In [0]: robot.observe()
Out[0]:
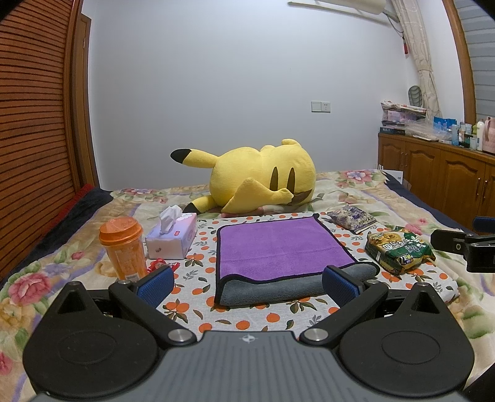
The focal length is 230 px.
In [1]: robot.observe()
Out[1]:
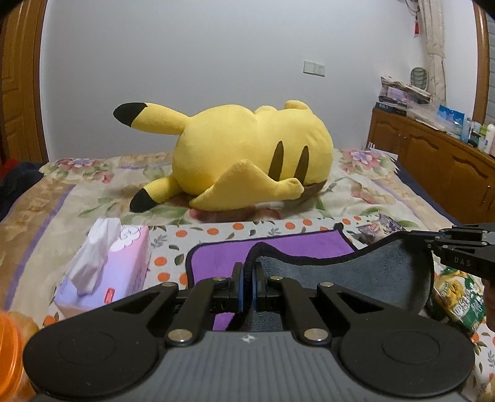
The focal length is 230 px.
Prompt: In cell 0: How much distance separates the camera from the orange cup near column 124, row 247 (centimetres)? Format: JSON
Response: {"result_cm": 33.4}

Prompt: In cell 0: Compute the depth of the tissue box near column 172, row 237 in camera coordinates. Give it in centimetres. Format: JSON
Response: {"result_cm": 48.2}

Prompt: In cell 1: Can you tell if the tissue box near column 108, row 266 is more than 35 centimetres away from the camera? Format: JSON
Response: {"result": false}

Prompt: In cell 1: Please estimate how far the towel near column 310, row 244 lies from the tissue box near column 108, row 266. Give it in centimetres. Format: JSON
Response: {"result_cm": 31.5}

